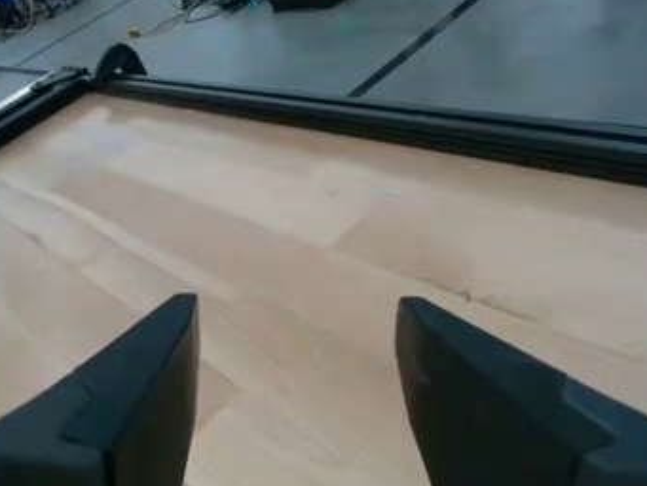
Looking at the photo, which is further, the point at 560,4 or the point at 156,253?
the point at 560,4

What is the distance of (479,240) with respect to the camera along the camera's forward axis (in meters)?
0.336

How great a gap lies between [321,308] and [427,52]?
8.259 feet

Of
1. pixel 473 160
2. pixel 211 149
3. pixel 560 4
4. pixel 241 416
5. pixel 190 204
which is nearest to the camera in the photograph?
pixel 241 416

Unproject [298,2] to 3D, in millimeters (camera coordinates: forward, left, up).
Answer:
(3659, 156, 1450)

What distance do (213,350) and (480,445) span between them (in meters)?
0.257

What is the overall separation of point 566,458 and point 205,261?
337 millimetres

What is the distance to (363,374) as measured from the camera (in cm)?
28.7

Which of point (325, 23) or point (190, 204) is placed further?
point (325, 23)

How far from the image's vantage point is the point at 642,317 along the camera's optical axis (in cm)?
27.5

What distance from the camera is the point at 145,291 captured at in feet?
1.243

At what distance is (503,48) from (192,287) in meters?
2.378

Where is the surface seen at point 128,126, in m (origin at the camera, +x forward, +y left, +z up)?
(0.605, 0.201, 0.120)

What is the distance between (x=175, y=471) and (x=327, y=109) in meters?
0.398

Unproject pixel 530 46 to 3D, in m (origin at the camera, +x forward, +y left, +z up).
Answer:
(2.422, -0.779, 0.752)

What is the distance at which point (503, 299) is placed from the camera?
30.2 centimetres

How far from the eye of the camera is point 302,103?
482 millimetres

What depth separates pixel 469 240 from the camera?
33.7 centimetres

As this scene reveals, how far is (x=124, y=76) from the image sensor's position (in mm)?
694

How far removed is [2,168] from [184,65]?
3085mm

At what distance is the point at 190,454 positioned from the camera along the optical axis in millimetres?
277

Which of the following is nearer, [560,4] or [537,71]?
[537,71]

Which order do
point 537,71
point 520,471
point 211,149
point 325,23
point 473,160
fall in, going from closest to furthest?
point 520,471
point 473,160
point 211,149
point 537,71
point 325,23
